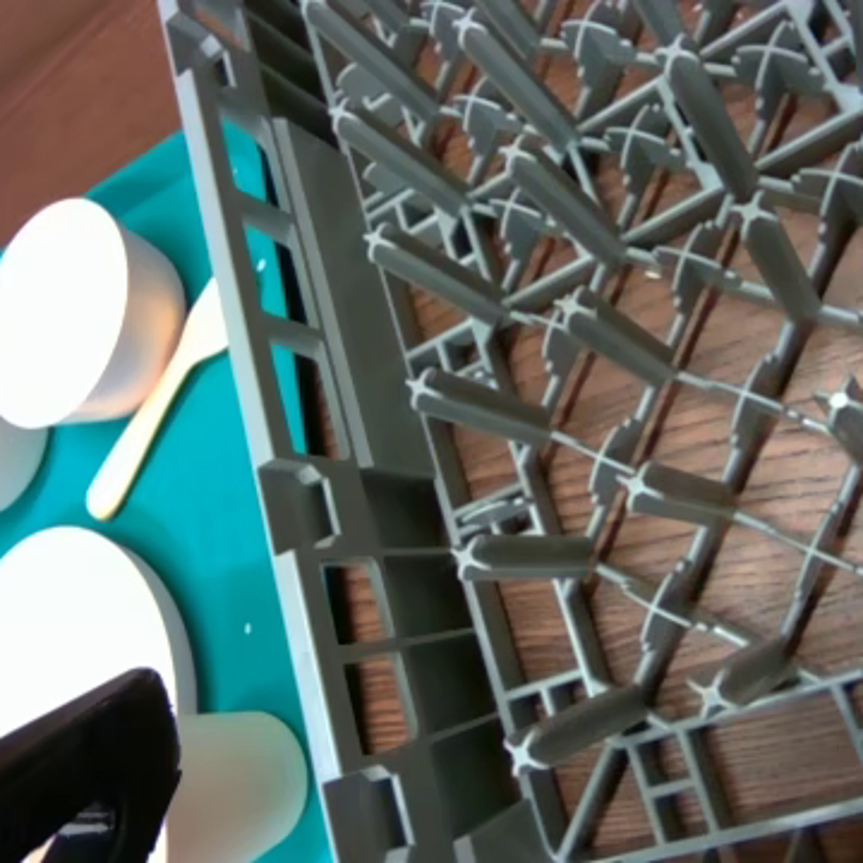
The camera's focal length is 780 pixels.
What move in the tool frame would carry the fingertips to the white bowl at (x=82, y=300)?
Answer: Left by 23.2 centimetres; down by 3.1 centimetres; forward by 30.4 centimetres.
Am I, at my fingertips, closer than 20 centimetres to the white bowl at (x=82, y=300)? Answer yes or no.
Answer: No.
